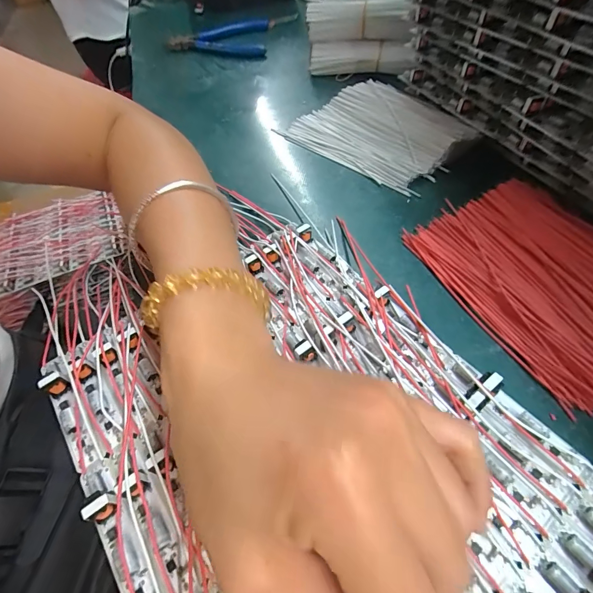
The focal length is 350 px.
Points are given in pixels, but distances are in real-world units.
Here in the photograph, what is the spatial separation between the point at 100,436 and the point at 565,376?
24.9cm

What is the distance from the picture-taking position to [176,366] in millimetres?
129

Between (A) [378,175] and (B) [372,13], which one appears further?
(B) [372,13]

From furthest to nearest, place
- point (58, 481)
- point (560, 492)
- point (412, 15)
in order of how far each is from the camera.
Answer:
point (412, 15)
point (58, 481)
point (560, 492)

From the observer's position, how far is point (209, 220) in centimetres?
22.3

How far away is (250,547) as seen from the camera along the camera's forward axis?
0.089m

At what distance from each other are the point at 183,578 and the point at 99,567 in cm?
17.6

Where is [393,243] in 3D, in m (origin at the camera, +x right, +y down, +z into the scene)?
(0.070, -0.038, 0.249)

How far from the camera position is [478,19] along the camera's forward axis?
24.5cm

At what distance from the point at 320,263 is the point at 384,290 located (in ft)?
0.161

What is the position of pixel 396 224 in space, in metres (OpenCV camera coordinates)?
(0.076, -0.055, 0.261)

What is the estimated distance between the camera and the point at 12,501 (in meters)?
0.245

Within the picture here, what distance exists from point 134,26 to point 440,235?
1.144 m

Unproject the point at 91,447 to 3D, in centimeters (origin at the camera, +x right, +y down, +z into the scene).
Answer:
(-10.7, 7.9, 18.1)

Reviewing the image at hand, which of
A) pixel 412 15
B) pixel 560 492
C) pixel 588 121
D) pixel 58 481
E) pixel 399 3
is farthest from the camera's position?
pixel 399 3

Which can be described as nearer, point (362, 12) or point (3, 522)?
point (3, 522)

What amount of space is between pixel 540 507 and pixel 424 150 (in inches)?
10.14

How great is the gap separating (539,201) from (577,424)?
0.151m

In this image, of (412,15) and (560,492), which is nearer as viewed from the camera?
(560,492)

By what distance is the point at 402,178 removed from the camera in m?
0.286

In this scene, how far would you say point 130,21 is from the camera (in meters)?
0.957

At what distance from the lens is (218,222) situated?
22.7cm

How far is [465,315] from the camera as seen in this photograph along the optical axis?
0.213 meters
